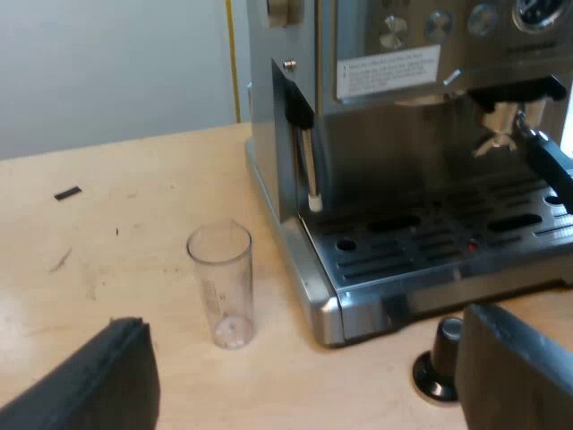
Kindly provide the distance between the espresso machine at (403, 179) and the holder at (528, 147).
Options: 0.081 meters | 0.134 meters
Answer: 0.134 meters
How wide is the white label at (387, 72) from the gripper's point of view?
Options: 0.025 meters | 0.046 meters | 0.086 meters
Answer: 0.025 meters
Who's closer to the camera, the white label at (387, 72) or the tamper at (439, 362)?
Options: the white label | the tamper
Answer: the white label
